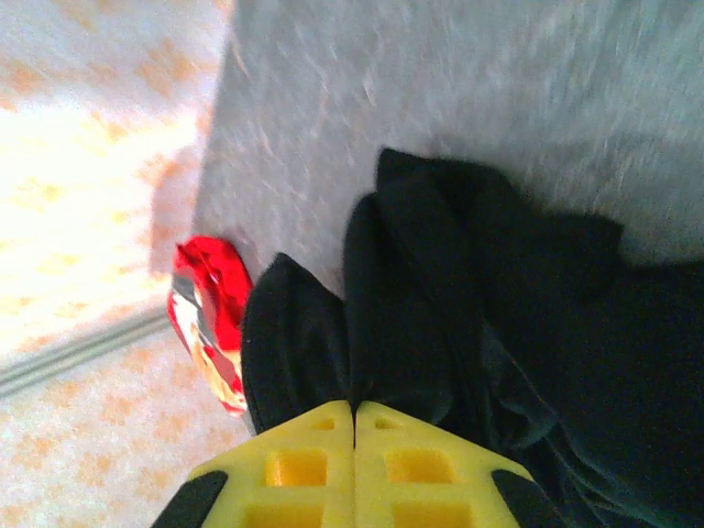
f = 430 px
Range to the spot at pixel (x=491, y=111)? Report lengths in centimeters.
I'd say 20.9 centimeters.
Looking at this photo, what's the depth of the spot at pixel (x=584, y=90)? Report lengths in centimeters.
Approximately 17.6 centimeters.
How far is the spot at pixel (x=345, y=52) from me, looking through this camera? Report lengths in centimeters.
Looks like 26.7 centimeters.
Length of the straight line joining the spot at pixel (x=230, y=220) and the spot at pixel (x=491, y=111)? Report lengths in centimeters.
approx 34.5 centimeters
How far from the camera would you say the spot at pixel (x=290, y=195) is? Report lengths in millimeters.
372 millimeters, roughly.
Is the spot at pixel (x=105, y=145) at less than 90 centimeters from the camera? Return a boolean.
true
